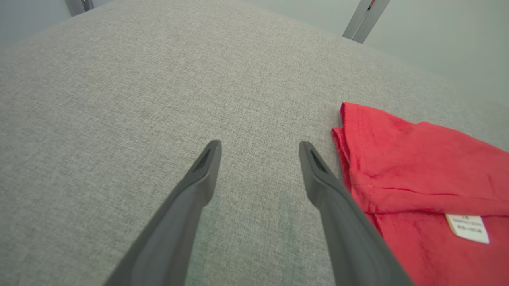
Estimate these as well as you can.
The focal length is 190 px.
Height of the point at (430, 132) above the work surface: 0.02m
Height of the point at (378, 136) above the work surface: 0.02m
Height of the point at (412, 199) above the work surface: 0.02m
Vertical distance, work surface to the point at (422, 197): 0.02m
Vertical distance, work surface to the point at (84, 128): 0.00m
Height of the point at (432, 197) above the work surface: 0.02m
